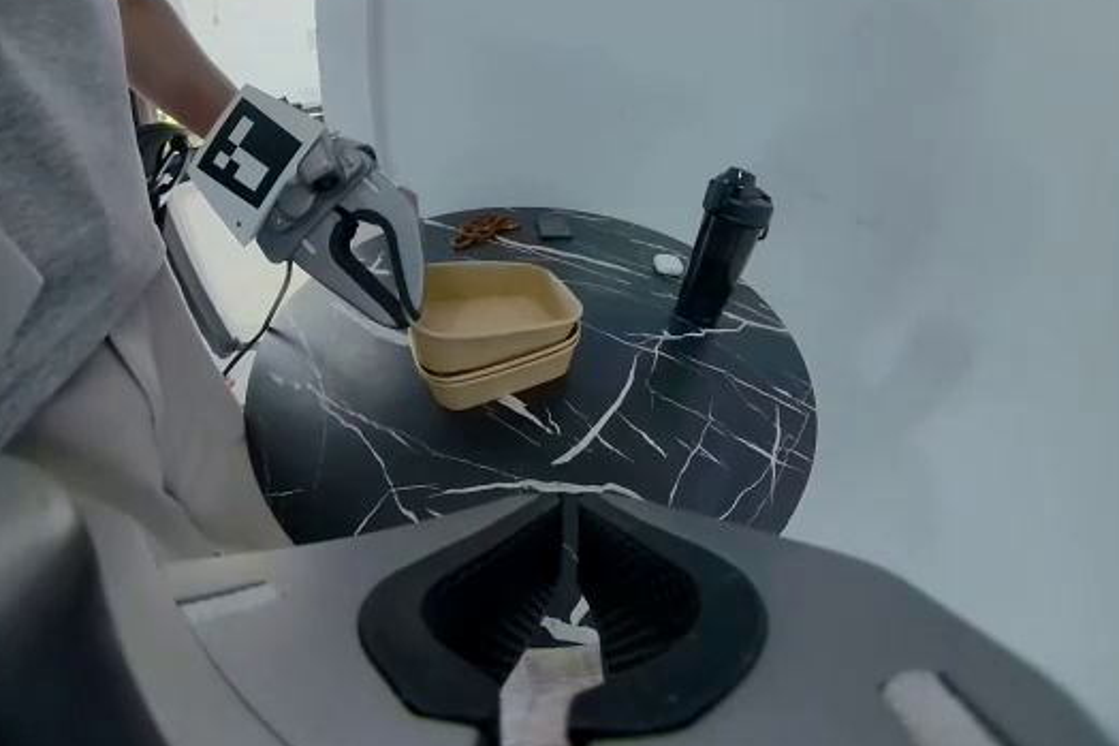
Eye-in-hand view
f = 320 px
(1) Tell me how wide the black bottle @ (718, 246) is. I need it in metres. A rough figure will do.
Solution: 0.07m
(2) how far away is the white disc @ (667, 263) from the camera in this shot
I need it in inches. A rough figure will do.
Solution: 22in
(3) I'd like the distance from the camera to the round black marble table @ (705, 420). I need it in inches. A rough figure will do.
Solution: 13in
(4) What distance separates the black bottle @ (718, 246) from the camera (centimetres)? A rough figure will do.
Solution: 39cm
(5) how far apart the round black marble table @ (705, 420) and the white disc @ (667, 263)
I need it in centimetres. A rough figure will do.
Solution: 32cm
